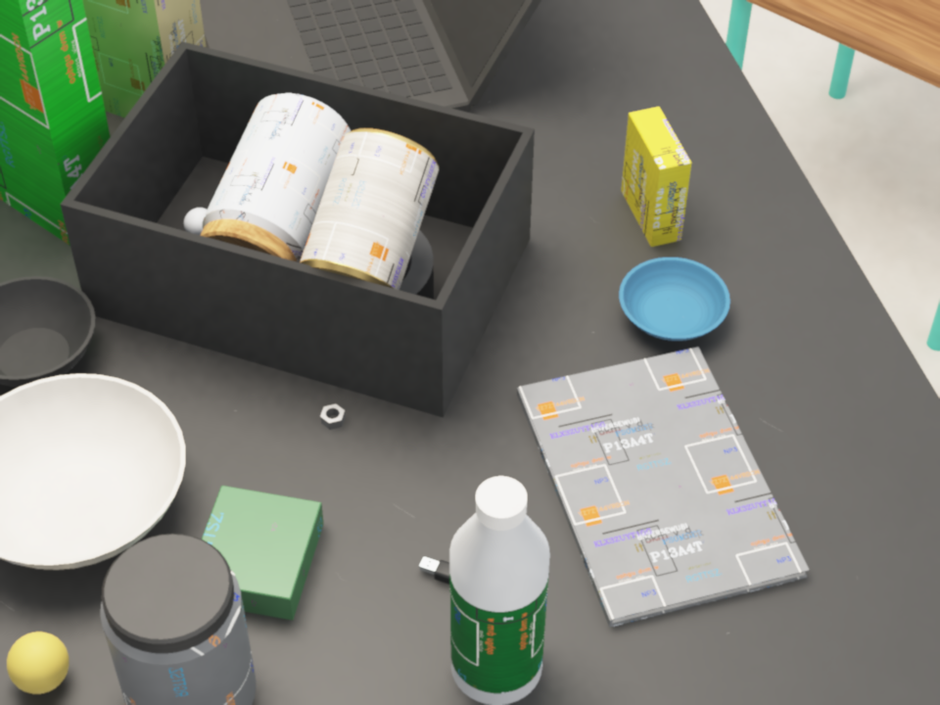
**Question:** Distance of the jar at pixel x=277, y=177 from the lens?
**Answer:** Approximately 1.28 meters.

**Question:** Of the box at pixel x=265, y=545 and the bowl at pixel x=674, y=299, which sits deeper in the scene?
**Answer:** The bowl.

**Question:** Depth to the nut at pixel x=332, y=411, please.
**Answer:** Approximately 1.30 meters.

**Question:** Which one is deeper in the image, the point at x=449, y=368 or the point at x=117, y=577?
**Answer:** The point at x=449, y=368.

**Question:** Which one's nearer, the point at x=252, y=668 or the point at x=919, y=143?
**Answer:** The point at x=252, y=668.

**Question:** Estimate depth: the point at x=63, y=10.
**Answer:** Approximately 1.26 meters.

